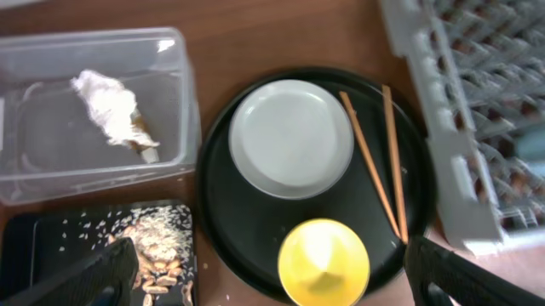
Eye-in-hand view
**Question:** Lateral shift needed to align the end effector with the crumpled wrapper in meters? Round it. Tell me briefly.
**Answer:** For the crumpled wrapper: 0.24 metres to the left.

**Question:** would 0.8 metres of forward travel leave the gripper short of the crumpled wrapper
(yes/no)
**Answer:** no

